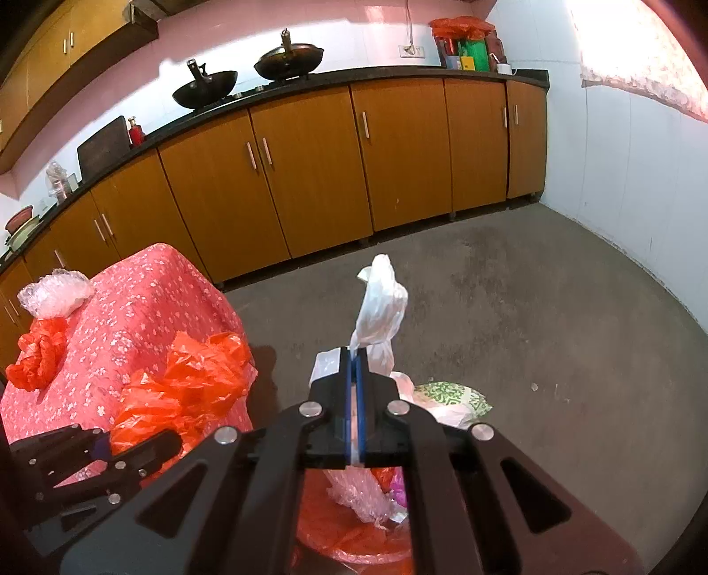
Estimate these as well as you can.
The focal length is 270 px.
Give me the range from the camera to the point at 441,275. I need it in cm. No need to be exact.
~100 cm

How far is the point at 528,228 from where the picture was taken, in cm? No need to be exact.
~116 cm

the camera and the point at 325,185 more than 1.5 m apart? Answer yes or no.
no

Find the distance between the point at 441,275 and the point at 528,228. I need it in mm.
~645 mm

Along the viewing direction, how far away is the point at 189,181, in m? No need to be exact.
~0.83 m

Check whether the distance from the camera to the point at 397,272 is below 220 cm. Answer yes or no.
yes

